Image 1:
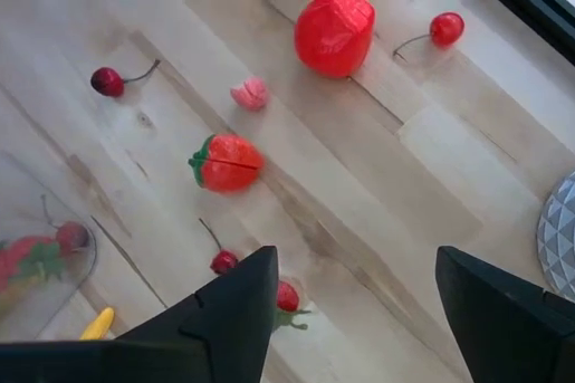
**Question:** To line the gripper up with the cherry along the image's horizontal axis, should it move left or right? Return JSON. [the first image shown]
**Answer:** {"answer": "left"}

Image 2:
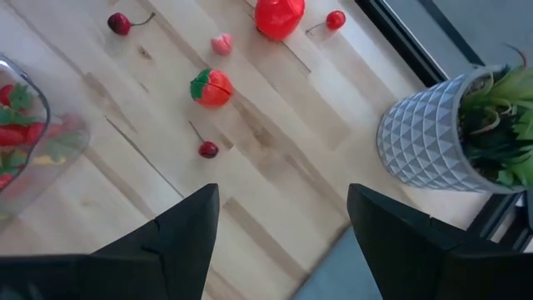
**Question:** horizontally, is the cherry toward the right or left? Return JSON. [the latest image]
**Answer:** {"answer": "left"}

